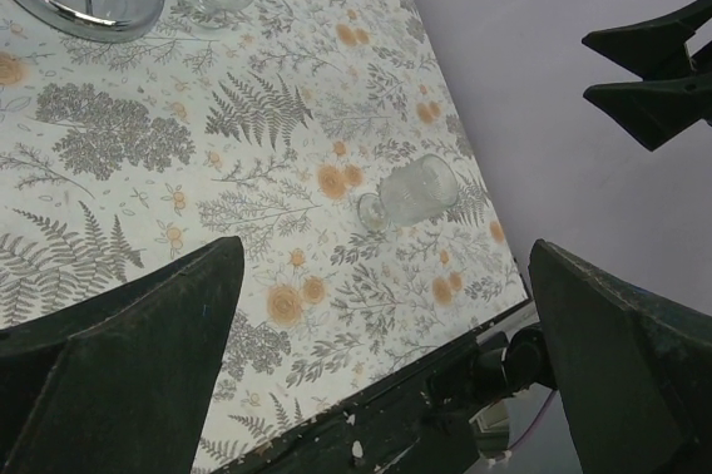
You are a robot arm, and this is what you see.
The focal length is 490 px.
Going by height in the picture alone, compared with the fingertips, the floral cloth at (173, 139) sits higher.
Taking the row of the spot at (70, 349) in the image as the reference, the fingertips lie above it.
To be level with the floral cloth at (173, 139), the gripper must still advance 0.253 metres.
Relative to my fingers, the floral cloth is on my left.
